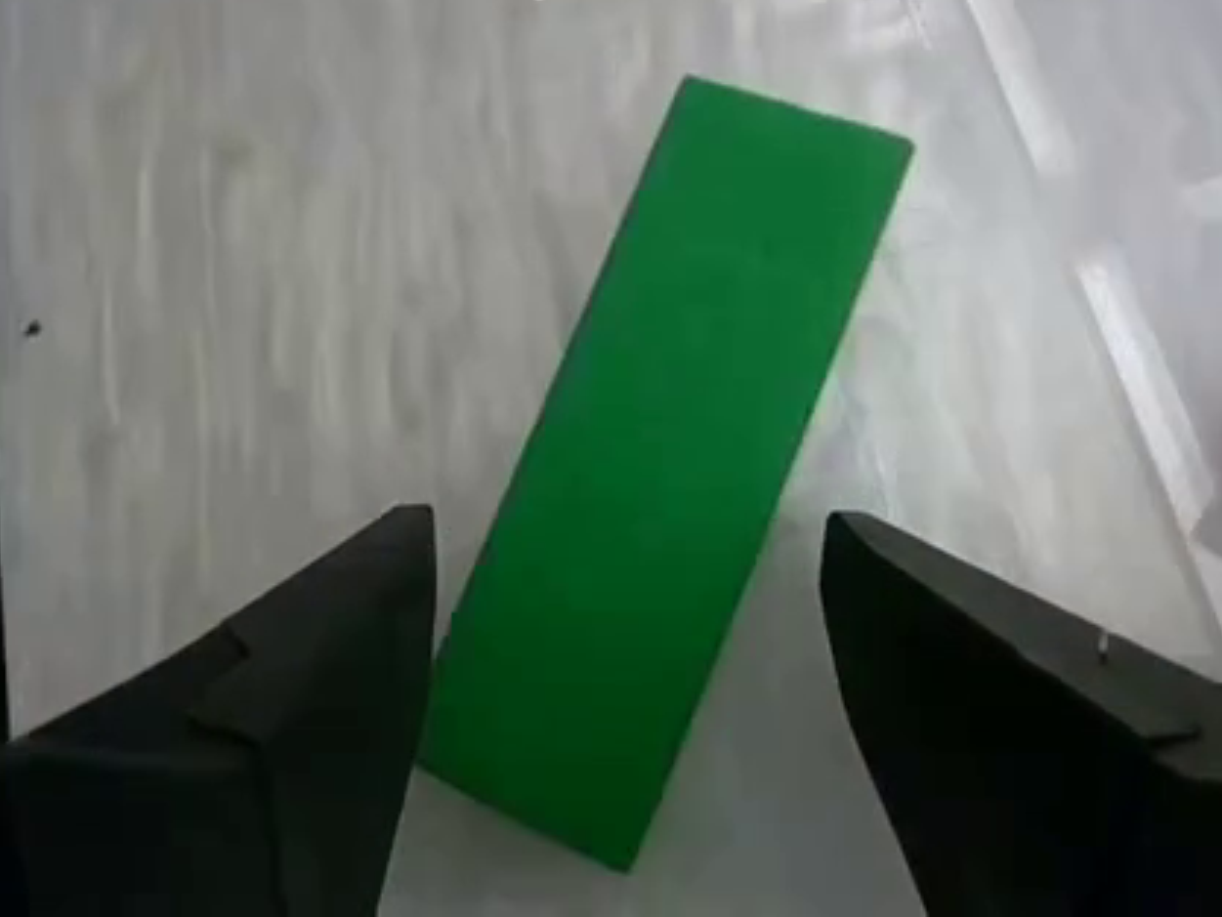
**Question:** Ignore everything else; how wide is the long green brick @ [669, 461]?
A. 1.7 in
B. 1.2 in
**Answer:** B

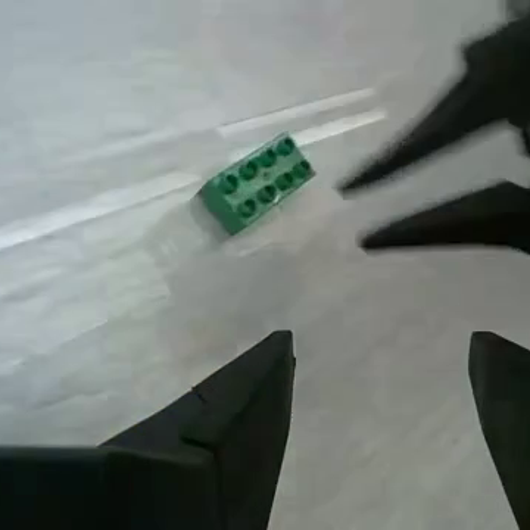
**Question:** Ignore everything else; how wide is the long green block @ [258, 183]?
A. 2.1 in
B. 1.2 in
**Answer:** B

